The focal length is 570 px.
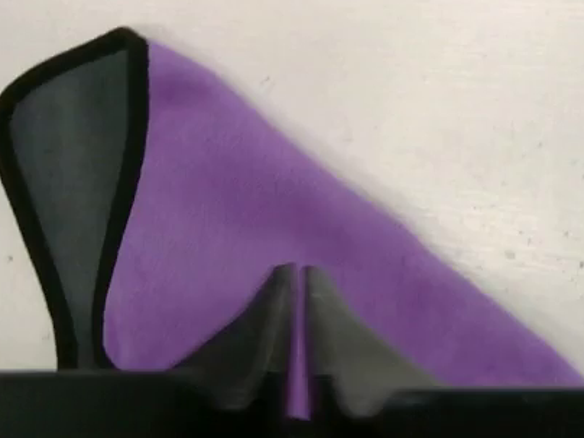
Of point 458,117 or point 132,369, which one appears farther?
point 458,117

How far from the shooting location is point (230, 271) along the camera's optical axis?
0.886 feet

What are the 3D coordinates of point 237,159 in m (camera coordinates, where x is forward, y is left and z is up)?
(0.273, 0.026, 0.028)

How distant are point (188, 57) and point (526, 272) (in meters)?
0.198

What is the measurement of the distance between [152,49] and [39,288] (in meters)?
0.135

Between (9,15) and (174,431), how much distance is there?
315 mm

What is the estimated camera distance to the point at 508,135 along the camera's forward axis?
0.890 ft

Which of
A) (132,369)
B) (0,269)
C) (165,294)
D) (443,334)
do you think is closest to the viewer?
(132,369)

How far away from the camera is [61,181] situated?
0.291m

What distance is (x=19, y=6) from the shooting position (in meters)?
0.303

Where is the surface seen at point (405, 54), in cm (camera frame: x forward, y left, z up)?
(27.9, -5.6, 8.1)

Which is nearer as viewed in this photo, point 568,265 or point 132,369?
point 132,369

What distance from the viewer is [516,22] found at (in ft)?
0.896

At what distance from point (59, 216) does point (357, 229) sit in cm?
15.1

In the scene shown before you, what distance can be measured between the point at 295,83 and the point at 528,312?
158 mm

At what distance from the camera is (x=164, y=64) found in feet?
0.921

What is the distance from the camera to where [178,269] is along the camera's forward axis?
0.274m

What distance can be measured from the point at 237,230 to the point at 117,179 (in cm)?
6.8

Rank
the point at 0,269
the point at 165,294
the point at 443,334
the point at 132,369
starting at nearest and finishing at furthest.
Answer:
the point at 132,369 < the point at 443,334 < the point at 165,294 < the point at 0,269

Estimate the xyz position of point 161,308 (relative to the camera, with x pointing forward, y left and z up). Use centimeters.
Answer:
(27.2, 6.2, -4.3)

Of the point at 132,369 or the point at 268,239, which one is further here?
the point at 268,239

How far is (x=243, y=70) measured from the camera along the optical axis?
28.7 centimetres

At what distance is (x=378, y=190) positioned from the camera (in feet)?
0.908
